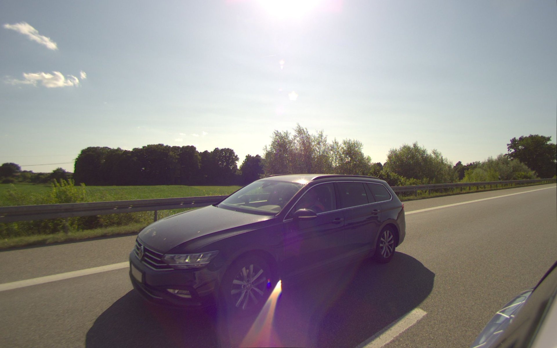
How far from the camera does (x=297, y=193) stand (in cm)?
556

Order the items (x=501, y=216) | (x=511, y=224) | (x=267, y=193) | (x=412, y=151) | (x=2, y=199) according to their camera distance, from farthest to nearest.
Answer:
1. (x=412, y=151)
2. (x=501, y=216)
3. (x=2, y=199)
4. (x=511, y=224)
5. (x=267, y=193)

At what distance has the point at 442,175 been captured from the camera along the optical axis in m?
30.1

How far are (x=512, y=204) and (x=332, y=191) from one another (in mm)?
14376

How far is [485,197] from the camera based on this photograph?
1742 cm

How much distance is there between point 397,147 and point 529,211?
2242cm

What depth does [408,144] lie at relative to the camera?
108 feet

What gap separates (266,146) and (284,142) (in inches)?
49.2

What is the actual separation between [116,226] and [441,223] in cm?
1000

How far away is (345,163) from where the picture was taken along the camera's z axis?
2424 cm

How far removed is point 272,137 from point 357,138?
337 inches

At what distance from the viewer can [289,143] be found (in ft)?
64.0

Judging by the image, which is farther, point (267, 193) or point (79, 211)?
point (79, 211)

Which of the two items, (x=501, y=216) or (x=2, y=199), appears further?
(x=501, y=216)

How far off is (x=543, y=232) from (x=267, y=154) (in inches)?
561

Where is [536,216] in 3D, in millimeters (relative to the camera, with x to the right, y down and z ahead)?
(8884, 1491, 9774)

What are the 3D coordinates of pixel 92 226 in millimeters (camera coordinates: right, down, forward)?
(-5951, 1760, 9422)

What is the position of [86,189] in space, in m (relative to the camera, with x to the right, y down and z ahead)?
(-6.57, 0.63, 10.04)

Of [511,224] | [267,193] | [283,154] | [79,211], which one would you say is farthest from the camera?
[283,154]

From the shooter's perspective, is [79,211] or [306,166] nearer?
[79,211]

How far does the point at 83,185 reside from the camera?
32.7 feet

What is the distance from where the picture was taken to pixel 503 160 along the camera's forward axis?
50063 mm

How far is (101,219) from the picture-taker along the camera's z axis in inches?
356
